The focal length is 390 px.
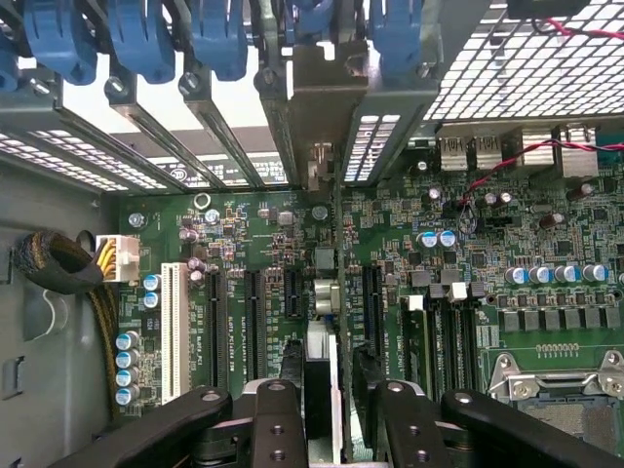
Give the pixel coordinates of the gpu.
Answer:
(321, 381)

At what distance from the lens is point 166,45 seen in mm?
95

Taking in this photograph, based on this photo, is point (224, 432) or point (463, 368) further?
point (463, 368)

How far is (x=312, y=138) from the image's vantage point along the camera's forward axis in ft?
0.43

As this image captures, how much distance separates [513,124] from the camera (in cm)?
17.7

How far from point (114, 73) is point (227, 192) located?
11.0 cm

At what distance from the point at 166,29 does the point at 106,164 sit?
3.07 inches

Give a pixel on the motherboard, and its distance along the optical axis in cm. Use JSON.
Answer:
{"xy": [253, 234], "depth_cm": 20.7}

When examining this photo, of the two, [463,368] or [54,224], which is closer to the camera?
[54,224]

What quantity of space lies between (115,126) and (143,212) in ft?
0.32

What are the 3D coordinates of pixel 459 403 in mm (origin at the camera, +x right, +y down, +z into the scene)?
(38, 42, 98)

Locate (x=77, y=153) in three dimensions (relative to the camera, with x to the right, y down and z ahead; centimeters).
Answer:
(-8.5, -3.1, 13.8)

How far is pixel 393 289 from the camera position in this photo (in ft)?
0.67

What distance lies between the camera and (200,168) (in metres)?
0.17

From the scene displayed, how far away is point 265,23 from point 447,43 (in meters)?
0.05

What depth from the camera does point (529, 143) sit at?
0.18m

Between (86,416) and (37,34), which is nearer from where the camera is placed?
(37,34)

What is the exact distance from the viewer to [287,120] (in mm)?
117

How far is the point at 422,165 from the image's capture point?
0.20 meters
